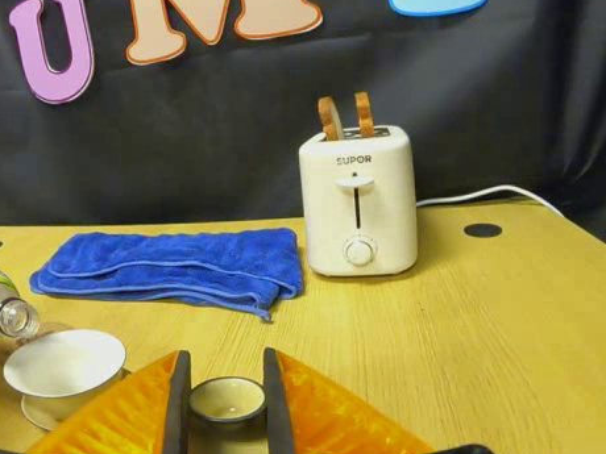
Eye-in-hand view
How much farther than the open white teacup at column 63, row 362 is the wooden table at column 518, row 349 from the camera? Answer in a sentence. The distance from the camera to the wooden table at column 518, row 349 minus the distance to the open white teacup at column 63, row 362 comes out to 47 mm.
How far away does the white toaster at column 360, row 200 sit from the point where this was shot? Answer in a sentence. In this image, the depth of the white toaster at column 360, row 200 is roughly 446 mm.
So how far away from us is the folded blue towel at column 173, row 266 in this picture? Answer in a sentence. Measured from the camera, the folded blue towel at column 173, row 266 is 488 mm away.
